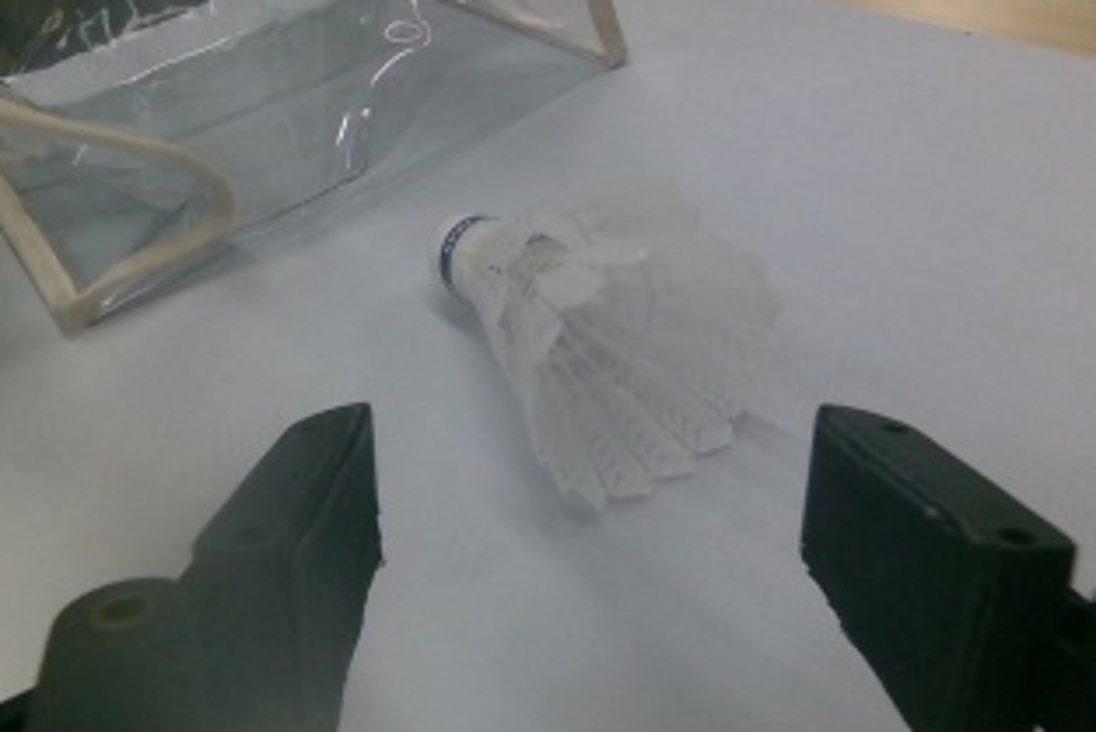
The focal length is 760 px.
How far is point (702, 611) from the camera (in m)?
0.158
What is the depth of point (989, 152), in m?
0.247
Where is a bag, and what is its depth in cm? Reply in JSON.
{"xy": [166, 117], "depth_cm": 35.5}
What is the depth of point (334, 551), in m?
0.080
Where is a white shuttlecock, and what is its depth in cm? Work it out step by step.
Location: (646, 401)
Opposite edges: (562, 197), (700, 453)
Apparent size = sqrt((700 - 562)**2 + (453 - 197)**2) = 291 px
True size ~ 7.0 cm
Distance = focal length * true size / apparent size = 760 * 7.0 / 291 = 18.3 cm
